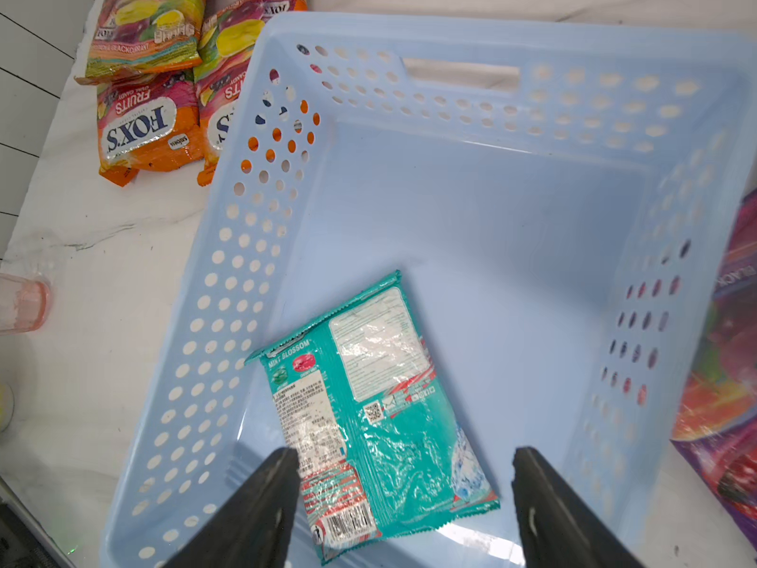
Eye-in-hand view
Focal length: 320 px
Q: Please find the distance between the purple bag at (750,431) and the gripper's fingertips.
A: About 7.1 in straight-line.
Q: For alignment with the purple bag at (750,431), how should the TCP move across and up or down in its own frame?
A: Move the gripper 6.7 in right and 1.7 in down.
